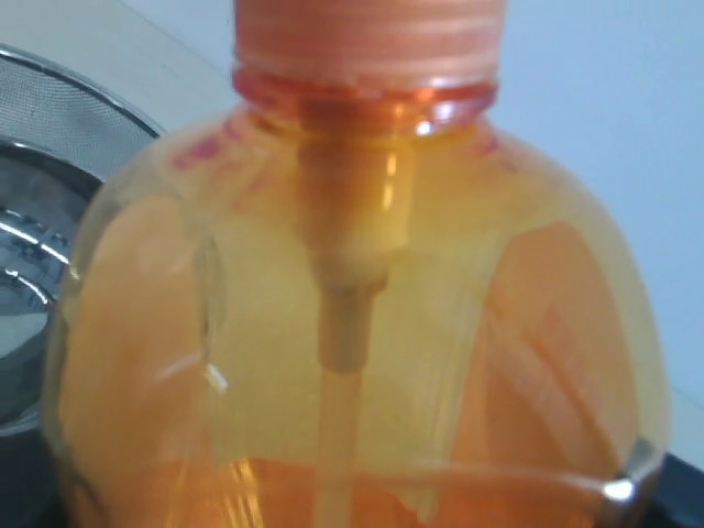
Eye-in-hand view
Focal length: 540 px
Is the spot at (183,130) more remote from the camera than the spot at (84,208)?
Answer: yes
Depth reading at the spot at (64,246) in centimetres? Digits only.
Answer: 21.9
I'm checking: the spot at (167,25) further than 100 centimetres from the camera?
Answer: no
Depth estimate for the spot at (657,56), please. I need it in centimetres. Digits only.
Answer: 39.7
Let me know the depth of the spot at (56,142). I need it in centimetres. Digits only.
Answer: 28.0
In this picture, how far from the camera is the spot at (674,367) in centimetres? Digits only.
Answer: 50.4
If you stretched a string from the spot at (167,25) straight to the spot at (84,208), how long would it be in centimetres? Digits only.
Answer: 37.3
